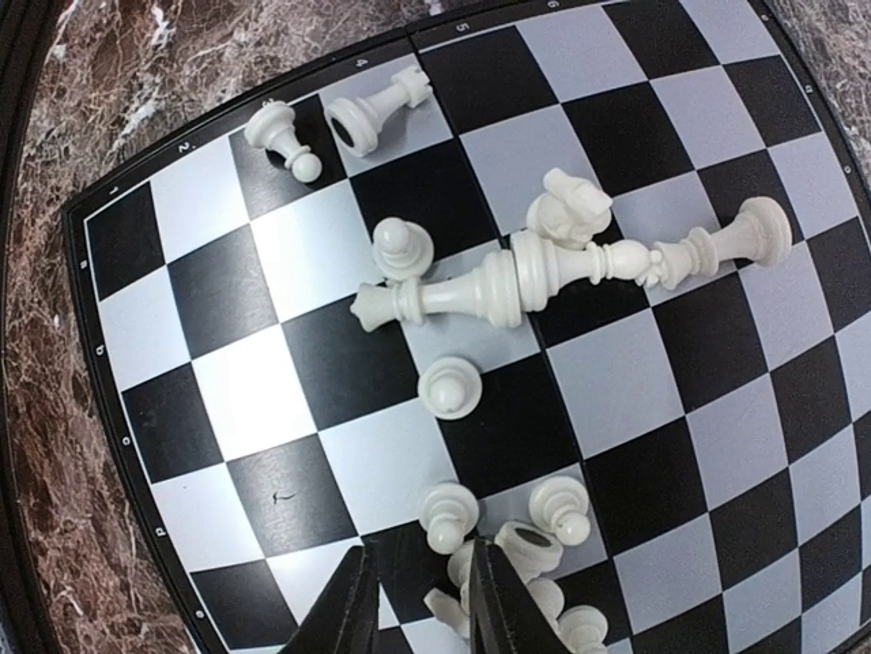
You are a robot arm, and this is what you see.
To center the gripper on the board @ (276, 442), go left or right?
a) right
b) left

b) left

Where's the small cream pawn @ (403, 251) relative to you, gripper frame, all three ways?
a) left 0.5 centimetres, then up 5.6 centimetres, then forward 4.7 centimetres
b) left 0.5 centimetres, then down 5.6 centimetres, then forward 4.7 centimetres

a) left 0.5 centimetres, then up 5.6 centimetres, then forward 4.7 centimetres

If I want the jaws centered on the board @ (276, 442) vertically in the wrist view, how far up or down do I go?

up 0.5 centimetres

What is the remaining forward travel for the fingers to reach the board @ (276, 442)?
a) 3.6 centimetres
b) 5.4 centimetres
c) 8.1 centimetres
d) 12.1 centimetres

a) 3.6 centimetres

